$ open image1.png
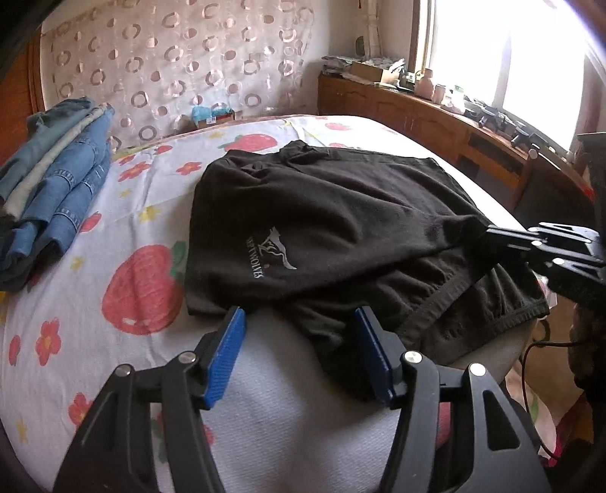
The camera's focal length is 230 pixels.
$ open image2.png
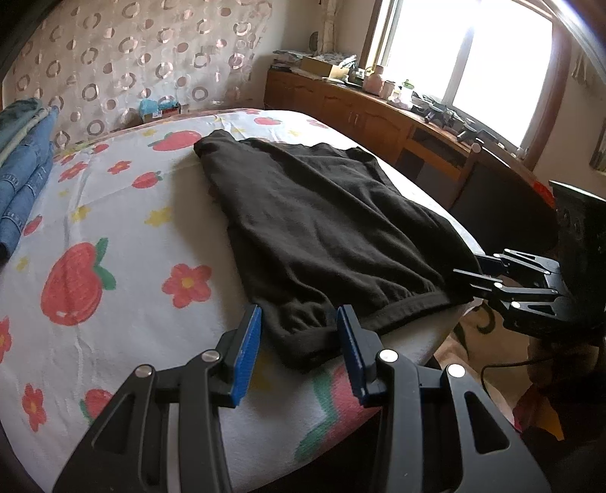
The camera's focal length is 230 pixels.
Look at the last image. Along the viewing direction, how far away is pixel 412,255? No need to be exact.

0.18 meters

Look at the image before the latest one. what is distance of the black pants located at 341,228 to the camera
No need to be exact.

0.15 meters

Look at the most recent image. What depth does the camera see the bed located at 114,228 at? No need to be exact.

0.15 meters

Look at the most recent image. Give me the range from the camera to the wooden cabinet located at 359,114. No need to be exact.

1.27 meters

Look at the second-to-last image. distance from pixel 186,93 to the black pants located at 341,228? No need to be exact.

2.02 meters

